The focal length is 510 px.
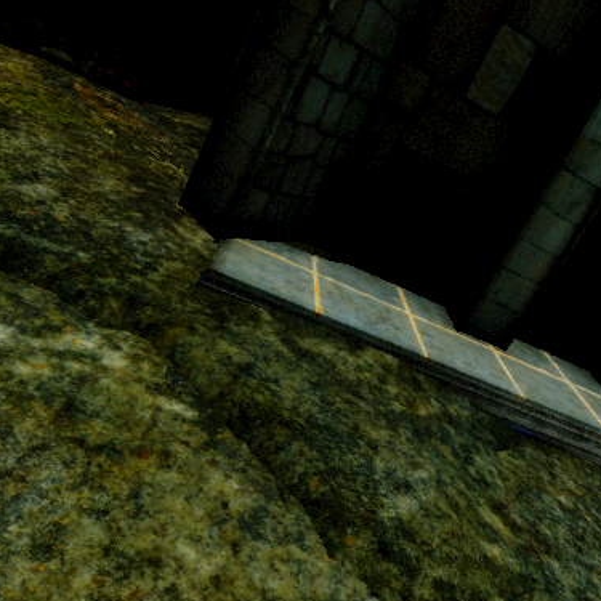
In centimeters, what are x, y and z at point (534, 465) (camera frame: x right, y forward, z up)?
(213, 436, -151)

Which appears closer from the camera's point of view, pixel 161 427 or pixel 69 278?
pixel 161 427

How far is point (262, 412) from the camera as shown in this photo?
3.22 m

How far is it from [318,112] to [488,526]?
3870 mm

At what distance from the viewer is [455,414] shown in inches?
175

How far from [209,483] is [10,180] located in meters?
3.22

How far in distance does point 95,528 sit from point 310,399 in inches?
68.4

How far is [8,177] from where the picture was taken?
14.8 feet

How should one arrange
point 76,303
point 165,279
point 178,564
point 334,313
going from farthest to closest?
1. point 334,313
2. point 165,279
3. point 76,303
4. point 178,564

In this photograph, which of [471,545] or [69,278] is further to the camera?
[69,278]

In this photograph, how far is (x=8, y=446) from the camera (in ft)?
7.85

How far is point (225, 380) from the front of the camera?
3.36 m

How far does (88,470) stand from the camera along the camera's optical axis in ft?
8.01

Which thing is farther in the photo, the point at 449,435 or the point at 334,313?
the point at 334,313

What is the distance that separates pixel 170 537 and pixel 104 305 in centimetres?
190

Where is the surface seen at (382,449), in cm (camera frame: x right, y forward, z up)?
(57, 337, -104)

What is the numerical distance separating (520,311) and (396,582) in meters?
4.04

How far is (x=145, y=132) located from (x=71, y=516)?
18.0 feet

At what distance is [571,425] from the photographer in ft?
16.4

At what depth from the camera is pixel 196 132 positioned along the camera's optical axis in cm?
778

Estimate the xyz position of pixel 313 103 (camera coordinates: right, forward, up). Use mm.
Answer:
(137, 4977, 1719)

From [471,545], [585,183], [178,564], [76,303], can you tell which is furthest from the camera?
[585,183]

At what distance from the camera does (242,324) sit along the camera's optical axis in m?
4.13
